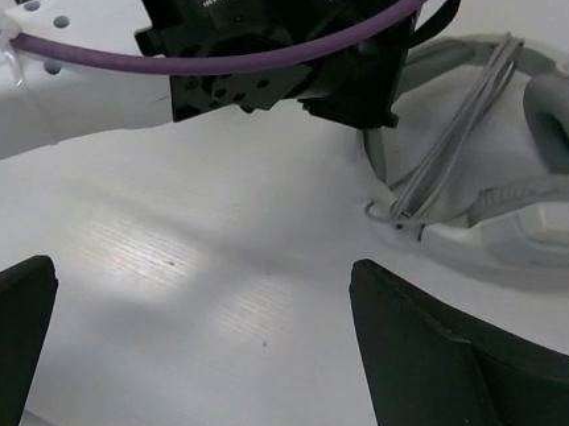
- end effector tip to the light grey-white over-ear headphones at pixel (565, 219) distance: 0.289 m.
